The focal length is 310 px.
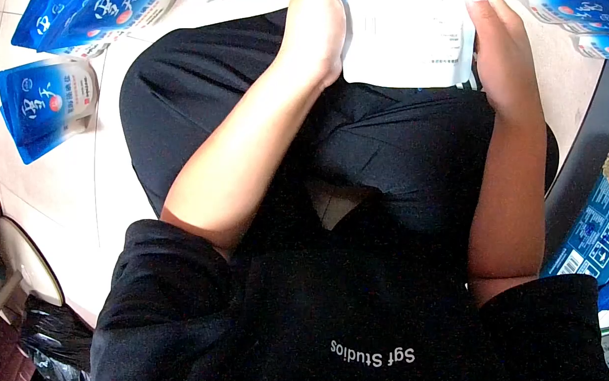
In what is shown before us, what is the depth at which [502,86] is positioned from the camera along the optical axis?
18.4cm

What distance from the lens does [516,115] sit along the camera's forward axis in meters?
0.193

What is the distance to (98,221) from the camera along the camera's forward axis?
0.598 m

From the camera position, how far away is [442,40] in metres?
0.192

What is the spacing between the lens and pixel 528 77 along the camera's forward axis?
0.176 meters

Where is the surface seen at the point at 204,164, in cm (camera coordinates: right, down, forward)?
(-8.7, -2.1, 25.4)

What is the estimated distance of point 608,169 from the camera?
12.07 inches

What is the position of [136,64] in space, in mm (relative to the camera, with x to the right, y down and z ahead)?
(-181, -123, 262)

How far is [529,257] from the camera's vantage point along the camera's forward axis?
0.246 metres

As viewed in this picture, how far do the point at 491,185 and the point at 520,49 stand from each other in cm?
13.3

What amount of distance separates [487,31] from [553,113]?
46.4 centimetres

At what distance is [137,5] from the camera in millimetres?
327

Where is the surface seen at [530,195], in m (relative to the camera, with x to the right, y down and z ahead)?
(0.202, 0.008, 0.220)

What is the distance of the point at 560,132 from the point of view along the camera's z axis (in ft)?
1.512
